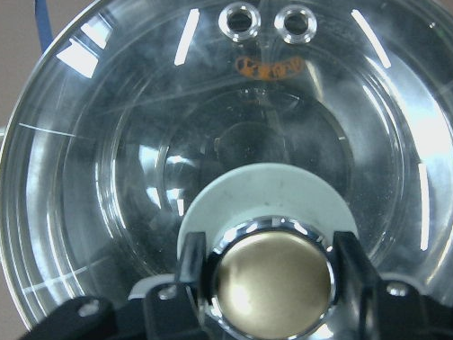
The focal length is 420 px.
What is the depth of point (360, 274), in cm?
12.4
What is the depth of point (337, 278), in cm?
13.6
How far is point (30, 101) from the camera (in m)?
0.177
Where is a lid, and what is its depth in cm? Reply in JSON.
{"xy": [299, 57], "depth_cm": 20.1}
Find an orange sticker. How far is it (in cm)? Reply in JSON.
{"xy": [267, 72], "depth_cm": 20.5}
